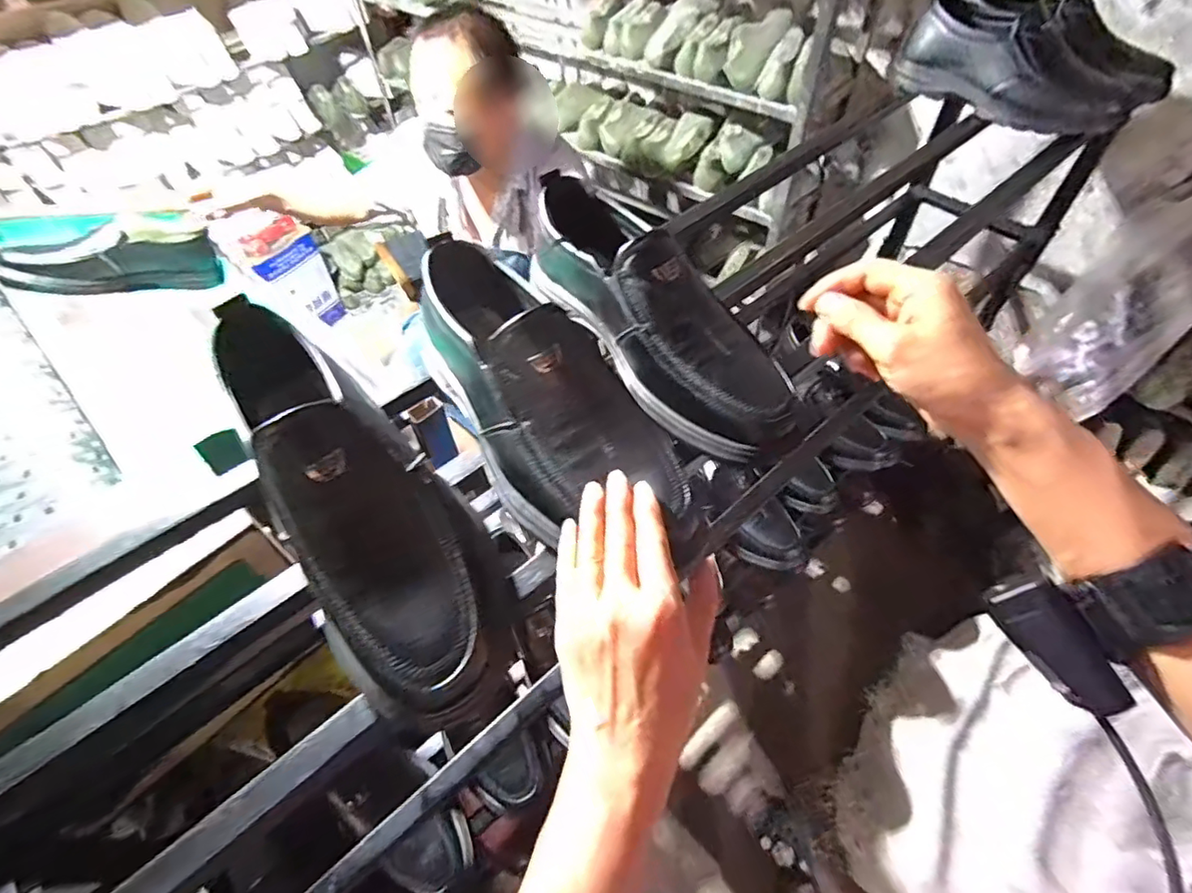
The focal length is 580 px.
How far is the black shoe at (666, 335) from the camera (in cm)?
44.1
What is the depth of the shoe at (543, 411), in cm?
39.5
